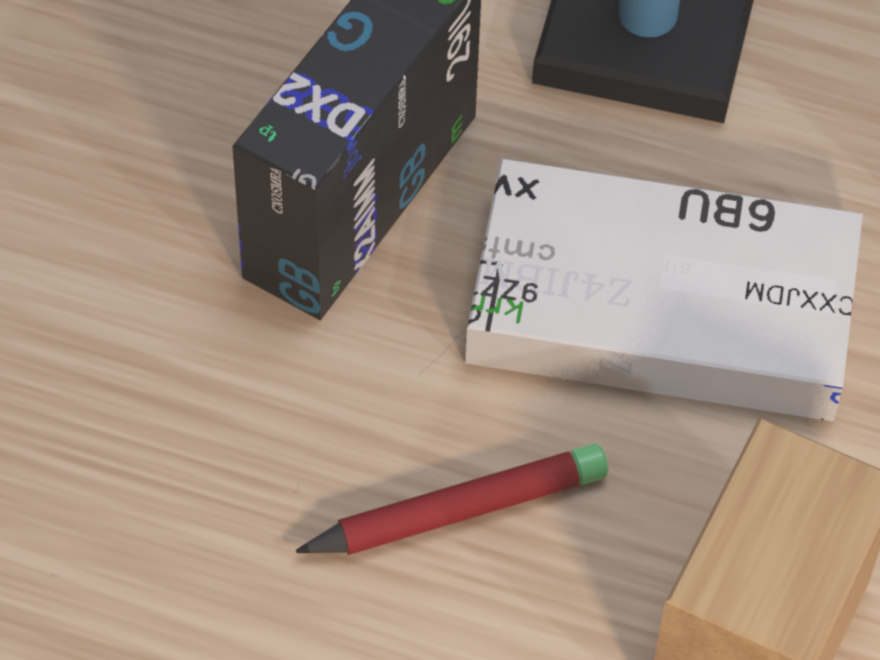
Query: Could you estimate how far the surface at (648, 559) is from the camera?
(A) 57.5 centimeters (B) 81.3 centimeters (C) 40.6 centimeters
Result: (B)
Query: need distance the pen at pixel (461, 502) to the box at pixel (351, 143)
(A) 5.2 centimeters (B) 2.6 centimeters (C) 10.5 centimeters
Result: (C)
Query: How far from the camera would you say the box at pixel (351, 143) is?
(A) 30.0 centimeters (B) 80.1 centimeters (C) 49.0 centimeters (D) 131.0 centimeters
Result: (B)
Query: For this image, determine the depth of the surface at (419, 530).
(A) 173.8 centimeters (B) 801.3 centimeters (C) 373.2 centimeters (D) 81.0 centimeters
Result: (D)
